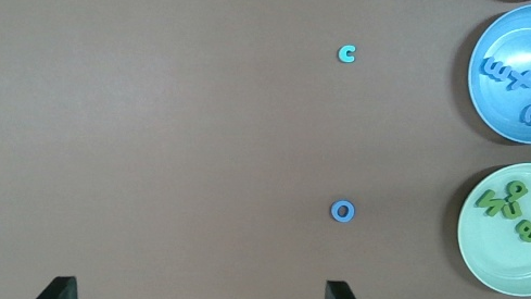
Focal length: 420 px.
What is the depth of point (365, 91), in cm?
62.7
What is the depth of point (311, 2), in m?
0.62
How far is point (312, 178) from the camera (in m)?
0.64
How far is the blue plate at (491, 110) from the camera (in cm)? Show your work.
Real size ≈ 19.2 cm
Opposite edges: (520, 7), (520, 141)
Size in pixels = 141 − 7 = 134 px
Distance from the camera = focal length × real size / size in pixels = 420 × 19.2 / 134 = 60.2 cm
